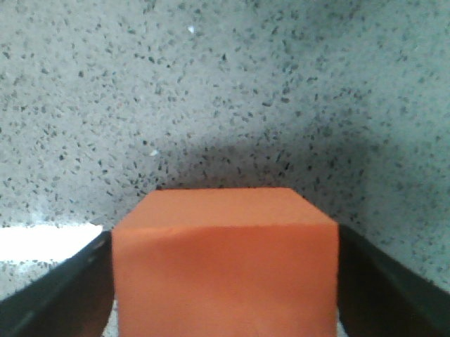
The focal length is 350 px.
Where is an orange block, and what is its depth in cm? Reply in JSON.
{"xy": [236, 262], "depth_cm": 9.2}
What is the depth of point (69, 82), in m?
0.15
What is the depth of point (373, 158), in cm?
15.4
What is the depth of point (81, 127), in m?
0.15
